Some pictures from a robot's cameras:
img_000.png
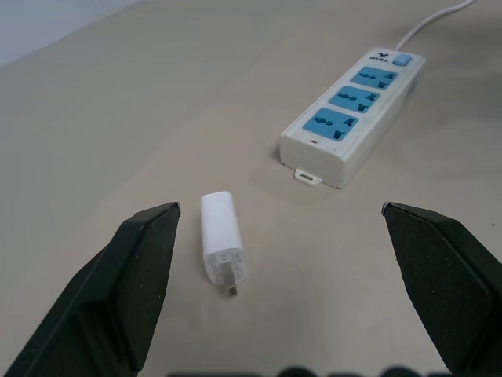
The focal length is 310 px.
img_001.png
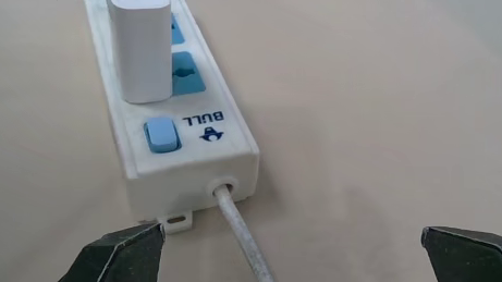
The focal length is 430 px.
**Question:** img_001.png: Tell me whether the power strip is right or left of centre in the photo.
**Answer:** left

